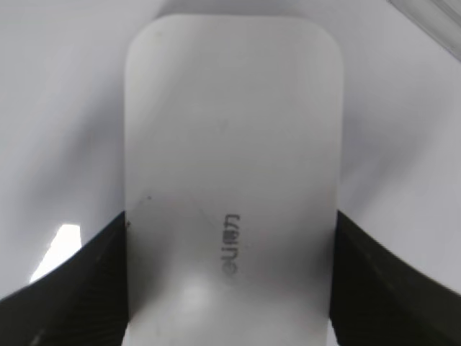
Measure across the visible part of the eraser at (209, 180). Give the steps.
Physical span ≈ 6.1 cm
Endpoints: (125, 180), (338, 180)
Span in the image = 338 - 125 = 213 px
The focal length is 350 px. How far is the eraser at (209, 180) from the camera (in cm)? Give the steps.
Depth = focal length * physical span / span in the image = 350 * 6.1 / 213 = 10.0 cm
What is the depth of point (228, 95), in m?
0.10
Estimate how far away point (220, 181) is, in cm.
10.0
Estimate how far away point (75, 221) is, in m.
0.14
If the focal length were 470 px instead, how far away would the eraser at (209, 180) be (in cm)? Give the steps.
Depth = focal length * physical span / span in the image = 470 * 6.1 / 213 = 13.5 cm
